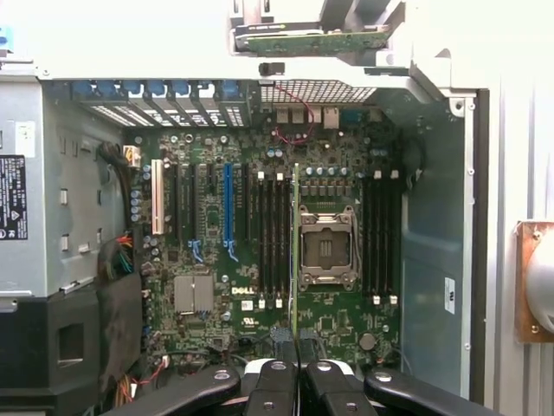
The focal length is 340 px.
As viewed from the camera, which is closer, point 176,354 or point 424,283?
point 424,283

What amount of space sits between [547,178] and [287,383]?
0.526m

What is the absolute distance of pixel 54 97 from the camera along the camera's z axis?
0.896 feet

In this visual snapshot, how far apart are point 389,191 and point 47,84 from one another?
1.180 ft

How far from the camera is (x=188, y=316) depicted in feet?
1.355

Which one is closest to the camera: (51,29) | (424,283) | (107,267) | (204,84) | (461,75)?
(461,75)

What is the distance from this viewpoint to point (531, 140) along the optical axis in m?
0.454

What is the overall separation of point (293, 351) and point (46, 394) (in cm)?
25.1

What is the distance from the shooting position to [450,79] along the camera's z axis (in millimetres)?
266

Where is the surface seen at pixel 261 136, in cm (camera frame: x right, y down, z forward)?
(-1.7, -9.1, 41.1)

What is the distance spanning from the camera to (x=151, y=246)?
0.407 m

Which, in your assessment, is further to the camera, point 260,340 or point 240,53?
point 260,340

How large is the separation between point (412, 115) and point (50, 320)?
35.9 centimetres

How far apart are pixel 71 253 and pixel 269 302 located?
0.218m

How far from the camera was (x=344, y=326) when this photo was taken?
16.55 inches

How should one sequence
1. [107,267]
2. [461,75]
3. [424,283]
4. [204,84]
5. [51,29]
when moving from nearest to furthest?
1. [461,75]
2. [204,84]
3. [107,267]
4. [424,283]
5. [51,29]

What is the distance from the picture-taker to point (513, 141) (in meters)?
0.452

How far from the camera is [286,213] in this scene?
0.411m

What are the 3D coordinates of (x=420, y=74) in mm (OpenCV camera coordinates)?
(115, -110, 271)

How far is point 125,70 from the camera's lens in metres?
0.255

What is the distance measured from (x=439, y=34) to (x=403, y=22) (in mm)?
34

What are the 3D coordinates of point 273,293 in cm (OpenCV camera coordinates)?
(-0.4, 9.8, 41.1)

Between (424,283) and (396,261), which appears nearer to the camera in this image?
(424,283)
